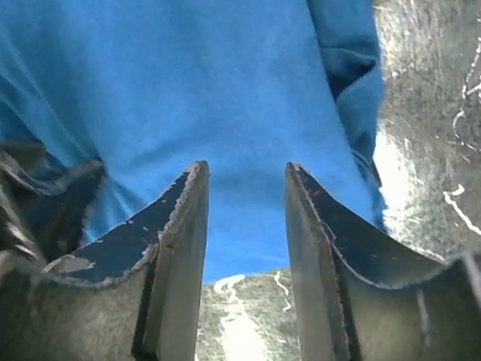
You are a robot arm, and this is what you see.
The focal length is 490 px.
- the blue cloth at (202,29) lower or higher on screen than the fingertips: higher
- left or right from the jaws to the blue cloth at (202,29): left
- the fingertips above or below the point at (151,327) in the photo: above
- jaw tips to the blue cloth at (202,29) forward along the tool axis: 0.091 m
